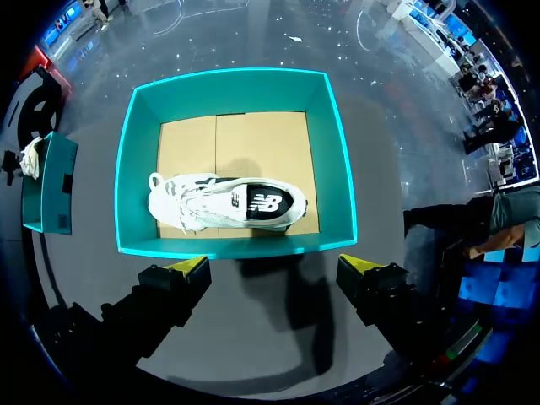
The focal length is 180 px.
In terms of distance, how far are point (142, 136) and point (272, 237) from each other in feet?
1.087

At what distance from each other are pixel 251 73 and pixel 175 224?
297 millimetres

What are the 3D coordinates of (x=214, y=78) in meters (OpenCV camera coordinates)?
(-0.101, -0.205, 0.257)

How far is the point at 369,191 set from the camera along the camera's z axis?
0.403 metres

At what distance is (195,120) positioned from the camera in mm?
362

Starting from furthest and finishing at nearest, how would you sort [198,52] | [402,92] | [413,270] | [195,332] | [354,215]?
[402,92] → [413,270] → [198,52] → [195,332] → [354,215]

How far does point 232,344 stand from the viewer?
31.5cm

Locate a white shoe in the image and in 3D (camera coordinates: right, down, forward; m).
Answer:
(228, 203), at (-0.063, 0.013, 0.253)

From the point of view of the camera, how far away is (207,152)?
0.359 metres

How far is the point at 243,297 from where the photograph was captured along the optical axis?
337mm

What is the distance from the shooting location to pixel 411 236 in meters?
1.259

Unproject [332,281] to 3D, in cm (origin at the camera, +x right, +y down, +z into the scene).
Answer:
(13.9, 20.0, 36.3)

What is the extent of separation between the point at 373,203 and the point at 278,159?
0.262 m

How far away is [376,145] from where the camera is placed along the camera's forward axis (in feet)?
1.394

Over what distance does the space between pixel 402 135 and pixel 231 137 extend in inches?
70.59

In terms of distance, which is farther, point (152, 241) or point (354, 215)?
point (152, 241)

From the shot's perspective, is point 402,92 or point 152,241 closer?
point 152,241

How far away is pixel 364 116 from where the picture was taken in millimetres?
434
